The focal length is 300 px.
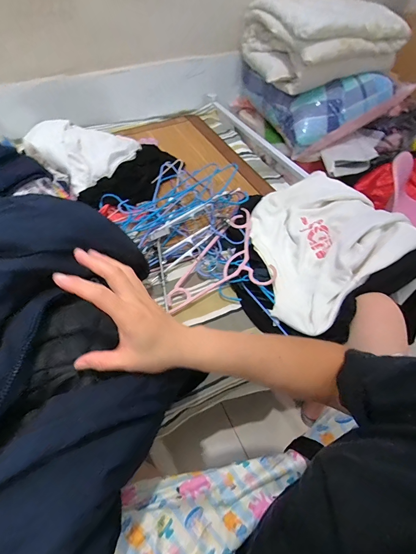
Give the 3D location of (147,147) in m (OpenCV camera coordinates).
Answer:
(-0.251, -0.534, 1.218)

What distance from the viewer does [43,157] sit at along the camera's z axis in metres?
0.916

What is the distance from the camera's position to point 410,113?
1400mm

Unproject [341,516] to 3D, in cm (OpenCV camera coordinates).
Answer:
(12.2, 21.9, 27.0)

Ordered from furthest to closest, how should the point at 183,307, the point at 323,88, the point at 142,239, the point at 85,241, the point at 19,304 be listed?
the point at 323,88 → the point at 142,239 → the point at 183,307 → the point at 85,241 → the point at 19,304

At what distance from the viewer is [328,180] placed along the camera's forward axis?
2.914 feet

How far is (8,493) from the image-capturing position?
0.257 metres

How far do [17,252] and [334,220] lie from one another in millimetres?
744

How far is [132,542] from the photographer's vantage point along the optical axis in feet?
1.326

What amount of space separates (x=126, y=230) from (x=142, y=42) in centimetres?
111.4

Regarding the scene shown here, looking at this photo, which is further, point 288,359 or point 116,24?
point 116,24

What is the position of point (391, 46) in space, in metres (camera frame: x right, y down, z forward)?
(0.776, -0.975, 1.248)

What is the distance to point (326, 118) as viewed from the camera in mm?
1232

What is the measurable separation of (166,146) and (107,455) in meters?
1.285

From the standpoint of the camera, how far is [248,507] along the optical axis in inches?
17.94

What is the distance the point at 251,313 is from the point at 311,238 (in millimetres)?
262

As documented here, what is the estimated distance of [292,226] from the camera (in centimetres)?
82.8

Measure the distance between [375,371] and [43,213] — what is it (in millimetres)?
485

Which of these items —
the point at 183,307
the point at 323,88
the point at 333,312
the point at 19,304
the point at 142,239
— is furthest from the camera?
the point at 323,88

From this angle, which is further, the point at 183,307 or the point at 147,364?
the point at 183,307

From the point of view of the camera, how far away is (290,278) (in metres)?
0.734

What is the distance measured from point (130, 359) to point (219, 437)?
28.92 inches

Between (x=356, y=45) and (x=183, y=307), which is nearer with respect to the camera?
(x=183, y=307)
